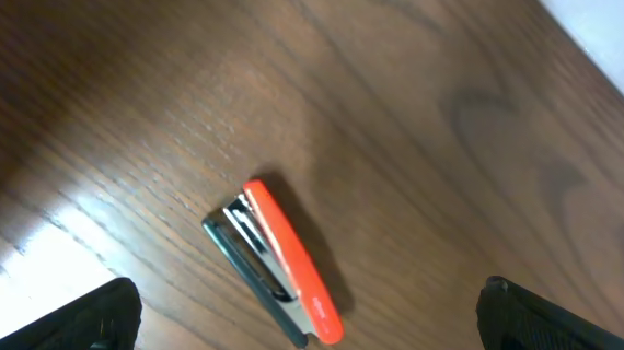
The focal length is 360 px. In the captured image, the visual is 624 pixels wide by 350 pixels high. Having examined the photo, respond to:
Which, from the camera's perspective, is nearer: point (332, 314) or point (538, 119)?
point (332, 314)

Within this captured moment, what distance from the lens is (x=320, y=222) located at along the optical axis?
0.220 meters

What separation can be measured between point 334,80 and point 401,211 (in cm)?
9.3

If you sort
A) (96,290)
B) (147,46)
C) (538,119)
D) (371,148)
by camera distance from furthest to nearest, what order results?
(538,119) > (371,148) > (147,46) > (96,290)

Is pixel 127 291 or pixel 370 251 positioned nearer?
pixel 127 291

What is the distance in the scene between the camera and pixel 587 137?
0.254 m

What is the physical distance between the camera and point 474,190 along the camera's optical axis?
0.239m

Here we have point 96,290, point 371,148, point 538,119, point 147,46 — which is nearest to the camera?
point 96,290

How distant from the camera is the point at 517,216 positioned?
0.811 feet

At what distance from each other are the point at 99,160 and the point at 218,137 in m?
0.066

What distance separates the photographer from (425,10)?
8.84 inches

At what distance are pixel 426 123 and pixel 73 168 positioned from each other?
0.687 feet

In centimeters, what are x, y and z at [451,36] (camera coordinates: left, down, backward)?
(-8.9, -8.9, -22.9)

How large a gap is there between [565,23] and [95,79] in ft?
0.979

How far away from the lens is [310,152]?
216 mm

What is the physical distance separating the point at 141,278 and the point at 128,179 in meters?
0.057

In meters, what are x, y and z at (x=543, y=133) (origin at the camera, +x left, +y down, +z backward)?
(-0.159, -0.028, -0.247)

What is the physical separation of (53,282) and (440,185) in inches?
9.34

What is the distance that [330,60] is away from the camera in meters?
0.214

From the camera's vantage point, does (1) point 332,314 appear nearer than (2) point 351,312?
Yes

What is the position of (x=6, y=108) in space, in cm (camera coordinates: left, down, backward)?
(16.1, -3.5, -18.1)

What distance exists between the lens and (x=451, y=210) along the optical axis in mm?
237

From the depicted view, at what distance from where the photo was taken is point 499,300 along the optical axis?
0.083 meters
